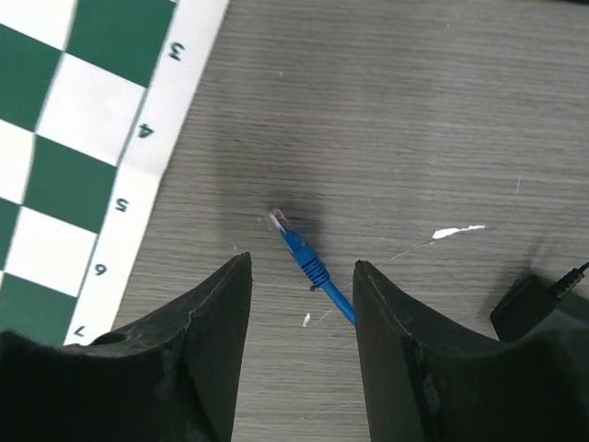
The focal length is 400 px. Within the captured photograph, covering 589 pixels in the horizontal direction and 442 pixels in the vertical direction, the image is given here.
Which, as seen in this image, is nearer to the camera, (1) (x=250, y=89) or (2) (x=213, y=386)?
(2) (x=213, y=386)

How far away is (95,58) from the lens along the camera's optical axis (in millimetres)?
170

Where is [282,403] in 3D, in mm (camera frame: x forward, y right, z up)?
(226, -7, -104)

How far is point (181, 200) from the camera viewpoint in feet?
0.624

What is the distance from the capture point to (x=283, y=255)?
7.84 inches

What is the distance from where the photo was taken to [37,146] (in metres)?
0.181

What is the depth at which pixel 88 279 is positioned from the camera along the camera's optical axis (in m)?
0.201

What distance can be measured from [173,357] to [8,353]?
1.35 inches

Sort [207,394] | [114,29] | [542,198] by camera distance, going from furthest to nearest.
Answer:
[542,198] > [114,29] > [207,394]

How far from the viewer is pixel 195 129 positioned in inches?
7.11

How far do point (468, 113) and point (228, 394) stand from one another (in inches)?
6.09

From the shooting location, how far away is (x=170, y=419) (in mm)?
67

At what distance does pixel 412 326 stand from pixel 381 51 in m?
0.132

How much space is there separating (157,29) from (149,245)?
97 millimetres

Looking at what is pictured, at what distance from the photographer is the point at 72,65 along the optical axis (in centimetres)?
17.1

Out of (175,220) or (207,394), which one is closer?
(207,394)

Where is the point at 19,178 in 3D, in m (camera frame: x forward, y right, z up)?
(0.185, -0.126, 0.020)
